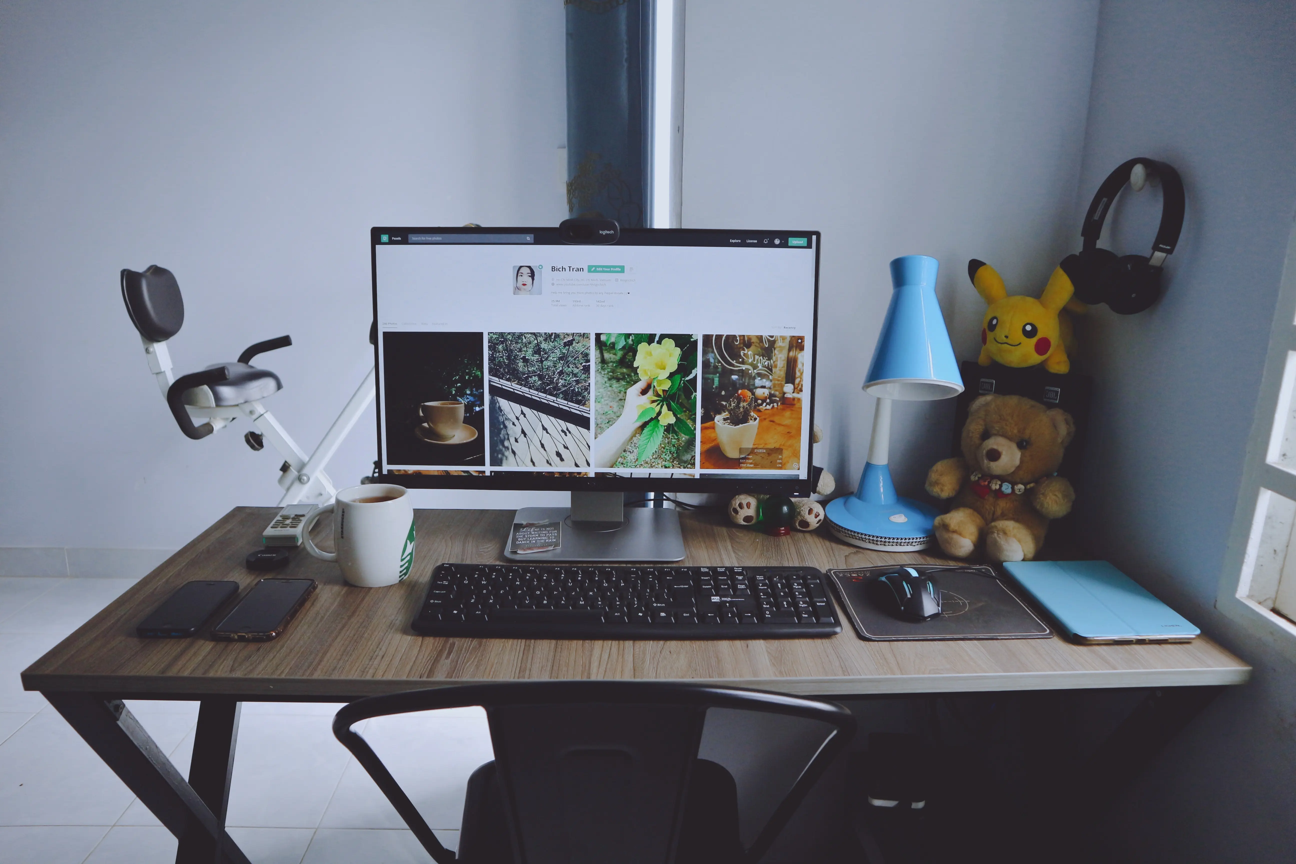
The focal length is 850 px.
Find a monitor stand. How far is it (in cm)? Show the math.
Position in the image: (605, 531)
Opposite edges: (511, 533), (682, 535)
Span in the image = √((682 − 511)² + (535 − 533)²) = 171 px
Real span ≈ 21.7 cm
Distance = focal length × real span ÷ span in the image = 850 × 21.7 ÷ 171 = 107.9 cm
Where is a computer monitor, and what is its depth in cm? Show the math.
Position in the image: (596, 359)
Opposite edges: (379, 355), (814, 363)
Span in the image = √((814 − 379)² + (363 − 355)²) = 435 px
Real span ≈ 51.8 cm
Distance = focal length × real span ÷ span in the image = 850 × 51.8 ÷ 435 = 101.2 cm
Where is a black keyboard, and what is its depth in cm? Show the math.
Position in the image: (627, 602)
Opposite edges: (425, 602), (830, 602)
Span in the image = 830 − 425 = 405 px
Real span ≈ 41.5 cm
Distance = focal length × real span ÷ span in the image = 850 × 41.5 ÷ 405 = 87.1 cm
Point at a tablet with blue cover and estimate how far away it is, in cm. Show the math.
Position in the image: (1099, 602)
Opposite edges: (1003, 566), (1195, 636)
Span in the image = √((1195 − 1003)² + (636 − 566)²) = 204 px
Real span ≈ 21.5 cm
Distance = focal length × real span ÷ span in the image = 850 × 21.5 ÷ 204 = 89.6 cm
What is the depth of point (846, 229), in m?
1.153
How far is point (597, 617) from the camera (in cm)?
85.1
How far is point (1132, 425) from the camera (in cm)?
102.0
